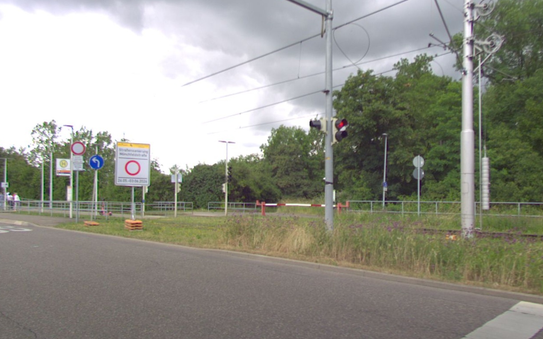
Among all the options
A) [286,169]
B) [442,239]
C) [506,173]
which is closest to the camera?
[442,239]

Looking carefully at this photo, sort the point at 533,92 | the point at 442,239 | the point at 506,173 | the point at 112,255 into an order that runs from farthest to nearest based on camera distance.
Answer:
the point at 533,92 → the point at 506,173 → the point at 112,255 → the point at 442,239

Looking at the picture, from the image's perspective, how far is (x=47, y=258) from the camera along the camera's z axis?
10.0 m

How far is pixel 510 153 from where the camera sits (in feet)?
92.9

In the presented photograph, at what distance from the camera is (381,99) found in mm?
34069

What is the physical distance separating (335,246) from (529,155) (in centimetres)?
2468

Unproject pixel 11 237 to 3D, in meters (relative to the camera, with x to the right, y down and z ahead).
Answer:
(-8.53, 2.19, 14.84)

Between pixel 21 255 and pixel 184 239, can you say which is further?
pixel 184 239

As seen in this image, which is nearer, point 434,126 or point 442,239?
point 442,239

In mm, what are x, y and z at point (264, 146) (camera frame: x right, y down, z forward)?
(-1074, -3504, 71670)

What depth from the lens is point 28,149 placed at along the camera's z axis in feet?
229

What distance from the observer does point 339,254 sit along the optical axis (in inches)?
351

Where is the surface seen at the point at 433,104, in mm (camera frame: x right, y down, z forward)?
(14206, -5544, 38447)

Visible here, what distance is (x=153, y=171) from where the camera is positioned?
63.8 ft

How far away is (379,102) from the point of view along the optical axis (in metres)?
30.7

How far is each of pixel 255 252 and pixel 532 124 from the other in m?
29.7

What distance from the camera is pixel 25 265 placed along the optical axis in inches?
357

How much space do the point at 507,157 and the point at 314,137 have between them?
43.3 metres

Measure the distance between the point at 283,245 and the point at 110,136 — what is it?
58.8m

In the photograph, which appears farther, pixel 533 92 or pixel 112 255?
pixel 533 92

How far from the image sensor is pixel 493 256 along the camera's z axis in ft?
23.5

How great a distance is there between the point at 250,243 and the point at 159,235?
4.74m

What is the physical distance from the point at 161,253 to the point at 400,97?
26077 mm
